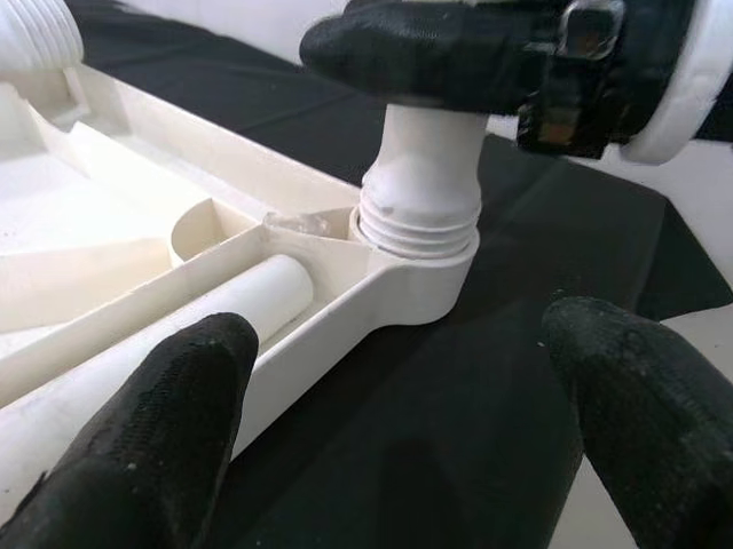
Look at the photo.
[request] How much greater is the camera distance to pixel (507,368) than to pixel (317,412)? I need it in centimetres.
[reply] 2.9 cm.
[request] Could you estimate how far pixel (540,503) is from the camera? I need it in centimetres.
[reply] 15.6 cm.
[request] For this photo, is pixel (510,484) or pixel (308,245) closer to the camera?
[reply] Pixel (510,484).
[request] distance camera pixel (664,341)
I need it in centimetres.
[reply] 7.1 cm.
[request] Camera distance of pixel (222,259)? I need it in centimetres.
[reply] 18.6 cm.
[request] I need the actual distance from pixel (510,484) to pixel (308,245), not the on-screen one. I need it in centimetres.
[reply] 12.0 cm.
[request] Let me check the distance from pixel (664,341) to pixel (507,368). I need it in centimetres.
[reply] 13.5 cm.
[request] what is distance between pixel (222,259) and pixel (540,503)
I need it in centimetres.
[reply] 14.7 cm.
